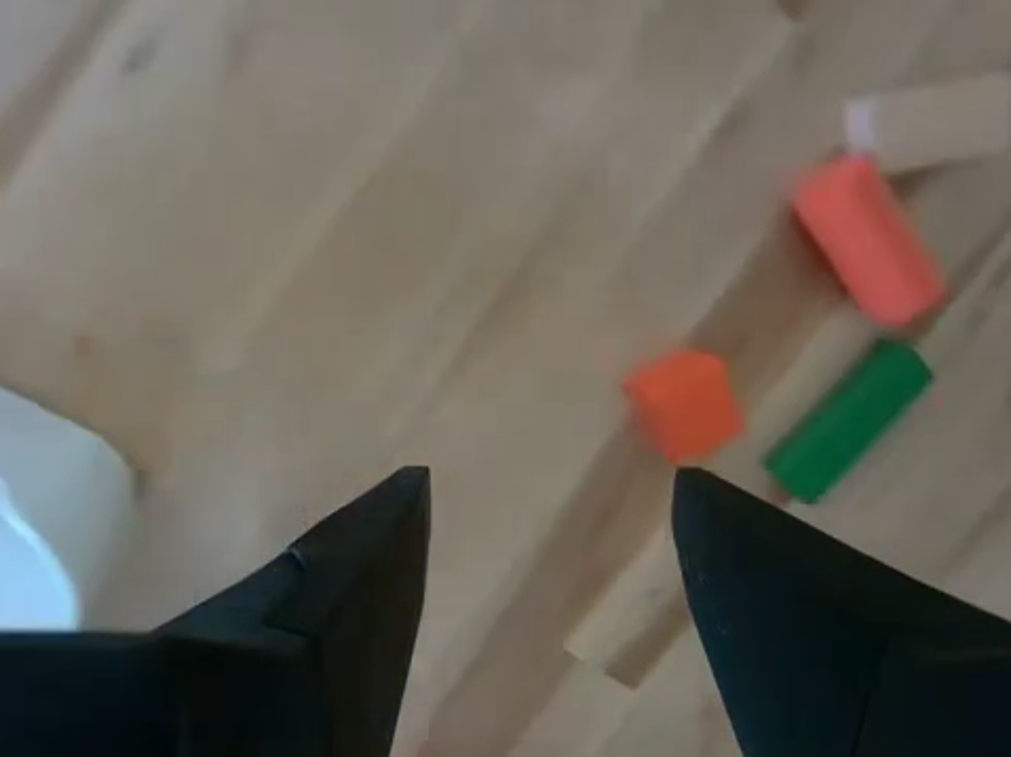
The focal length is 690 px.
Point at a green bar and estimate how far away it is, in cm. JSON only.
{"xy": [851, 416], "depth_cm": 27.5}
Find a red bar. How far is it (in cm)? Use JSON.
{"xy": [864, 237], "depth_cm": 24.9}
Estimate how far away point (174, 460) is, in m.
0.245
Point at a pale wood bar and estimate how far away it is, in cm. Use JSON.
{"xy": [936, 121], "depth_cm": 25.4}
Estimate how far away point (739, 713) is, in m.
0.085
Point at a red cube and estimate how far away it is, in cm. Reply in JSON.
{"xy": [684, 399], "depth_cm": 24.5}
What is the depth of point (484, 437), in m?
0.264
